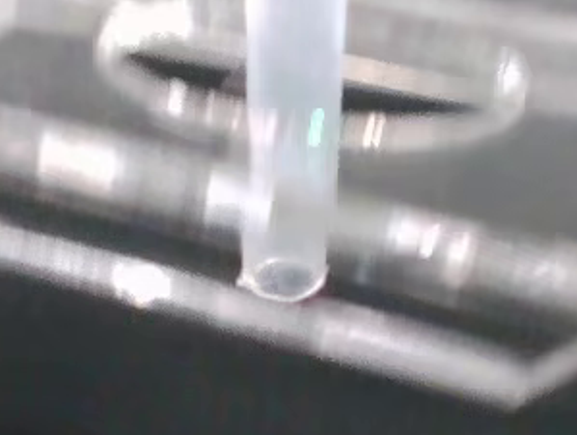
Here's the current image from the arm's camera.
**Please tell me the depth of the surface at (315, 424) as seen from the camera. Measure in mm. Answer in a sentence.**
The surface at (315, 424) lies at roughly 391 millimetres from the camera.

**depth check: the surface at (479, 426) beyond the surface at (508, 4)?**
No

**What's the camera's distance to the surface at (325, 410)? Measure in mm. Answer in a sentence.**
In this image, the depth of the surface at (325, 410) is roughly 398 millimetres.

